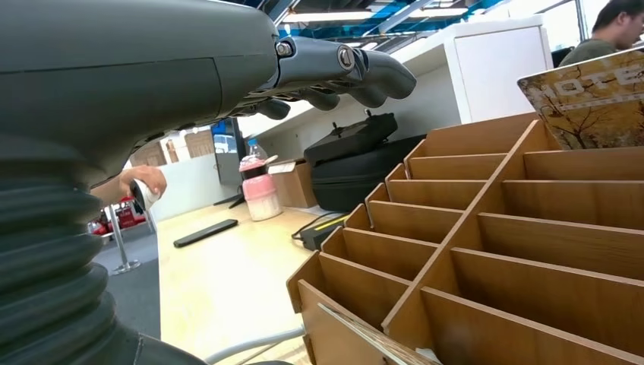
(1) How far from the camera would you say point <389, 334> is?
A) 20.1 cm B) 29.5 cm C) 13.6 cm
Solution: C
